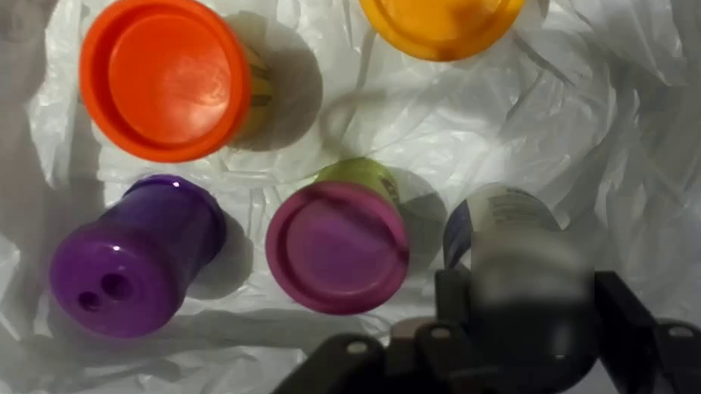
Query: I'm about to grab the pink-lidded tub. How wide is it?
1. 5 centimeters
2. 7 centimeters
Result: 1.
Query: Give an estimate of the distance between the pink-lidded tub at [337, 245] and the tilted purple container at [140, 257].
1. 17 centimeters
2. 7 centimeters
3. 28 centimeters
4. 11 centimeters
Result: 2.
Query: From where this photo was taken, how far away is the tilted purple container?
1. 36 centimeters
2. 20 centimeters
Result: 2.
